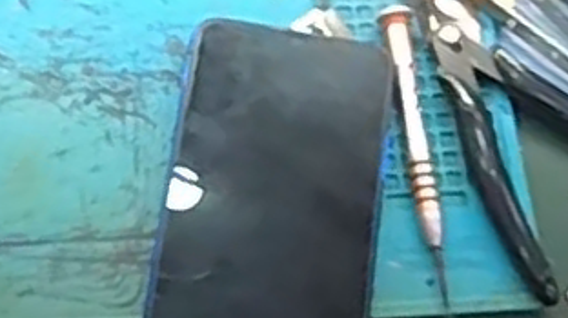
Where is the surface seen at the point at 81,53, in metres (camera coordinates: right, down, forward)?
(-0.077, -0.040, 0.401)

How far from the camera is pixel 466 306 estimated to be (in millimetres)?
385

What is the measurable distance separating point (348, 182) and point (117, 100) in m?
0.091

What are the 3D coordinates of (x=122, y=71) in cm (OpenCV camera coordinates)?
(-6.1, -3.3, 40.1)

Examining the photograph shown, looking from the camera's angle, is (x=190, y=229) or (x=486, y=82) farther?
(x=486, y=82)

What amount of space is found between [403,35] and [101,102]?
117mm

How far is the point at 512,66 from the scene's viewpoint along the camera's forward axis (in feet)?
1.383

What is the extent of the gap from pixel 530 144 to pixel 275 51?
102 mm

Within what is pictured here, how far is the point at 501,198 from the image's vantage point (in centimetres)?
40.4

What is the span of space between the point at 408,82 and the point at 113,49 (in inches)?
4.39

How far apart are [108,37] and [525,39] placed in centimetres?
16.1

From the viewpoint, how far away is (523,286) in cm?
39.2

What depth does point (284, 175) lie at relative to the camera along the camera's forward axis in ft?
1.246

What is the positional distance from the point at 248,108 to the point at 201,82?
0.020 metres

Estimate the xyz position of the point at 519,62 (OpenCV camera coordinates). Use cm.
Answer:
(8.9, -3.7, 42.4)

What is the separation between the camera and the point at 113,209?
37.8cm

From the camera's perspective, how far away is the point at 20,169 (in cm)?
37.9

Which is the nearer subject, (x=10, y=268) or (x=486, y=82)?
(x=10, y=268)

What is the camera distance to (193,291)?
1.188ft

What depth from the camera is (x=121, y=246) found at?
14.70 inches

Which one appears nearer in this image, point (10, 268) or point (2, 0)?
point (10, 268)
